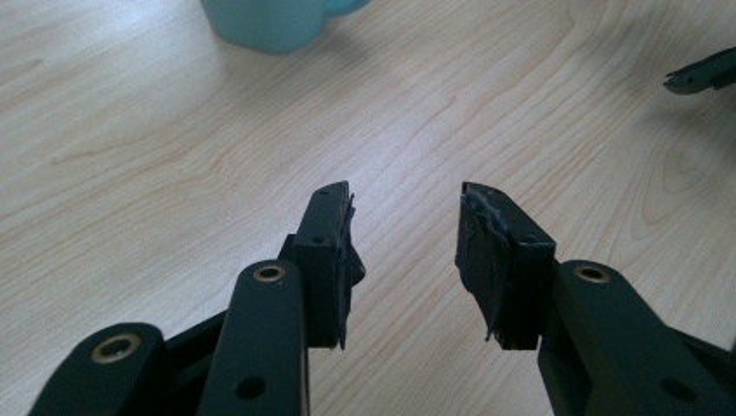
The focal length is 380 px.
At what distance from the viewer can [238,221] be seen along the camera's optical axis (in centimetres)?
17.8

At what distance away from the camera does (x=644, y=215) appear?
0.714ft

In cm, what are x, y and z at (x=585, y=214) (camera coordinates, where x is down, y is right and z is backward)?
(0.3, 12.3, -21.1)

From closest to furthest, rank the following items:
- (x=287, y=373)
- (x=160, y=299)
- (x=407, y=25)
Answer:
(x=287, y=373)
(x=160, y=299)
(x=407, y=25)

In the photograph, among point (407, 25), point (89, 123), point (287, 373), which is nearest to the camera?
point (287, 373)

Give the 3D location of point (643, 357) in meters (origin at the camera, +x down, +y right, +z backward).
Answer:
(0.021, 0.039, -0.053)

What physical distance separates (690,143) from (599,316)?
0.863ft

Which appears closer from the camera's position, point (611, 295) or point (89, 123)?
point (611, 295)

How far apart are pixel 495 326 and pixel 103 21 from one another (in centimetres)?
25.3

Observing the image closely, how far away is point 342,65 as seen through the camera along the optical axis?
224 mm

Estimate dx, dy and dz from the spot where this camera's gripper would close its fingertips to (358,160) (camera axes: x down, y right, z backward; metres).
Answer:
(-0.027, -0.015, -0.089)

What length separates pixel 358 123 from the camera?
210 millimetres

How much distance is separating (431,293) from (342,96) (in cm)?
12.0

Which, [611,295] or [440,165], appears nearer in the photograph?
[611,295]

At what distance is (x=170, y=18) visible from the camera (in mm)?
217

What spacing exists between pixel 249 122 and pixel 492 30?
0.580ft

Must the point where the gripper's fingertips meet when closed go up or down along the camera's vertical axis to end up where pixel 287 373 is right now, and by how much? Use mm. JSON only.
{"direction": "down", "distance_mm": 21}

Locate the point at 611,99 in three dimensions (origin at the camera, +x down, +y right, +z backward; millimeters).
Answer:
(-73, 163, -251)

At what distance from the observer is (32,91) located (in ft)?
0.610

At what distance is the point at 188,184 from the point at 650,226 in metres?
0.252

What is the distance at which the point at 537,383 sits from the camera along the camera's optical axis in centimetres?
17.0

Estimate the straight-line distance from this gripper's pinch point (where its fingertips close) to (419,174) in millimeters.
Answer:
96

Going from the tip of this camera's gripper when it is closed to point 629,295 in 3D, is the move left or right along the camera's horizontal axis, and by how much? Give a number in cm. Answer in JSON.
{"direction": "right", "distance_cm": 3.6}

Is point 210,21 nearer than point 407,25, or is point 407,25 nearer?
point 210,21

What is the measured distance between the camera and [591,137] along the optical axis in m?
0.234

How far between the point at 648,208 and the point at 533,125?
82 mm

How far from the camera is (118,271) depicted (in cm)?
16.1
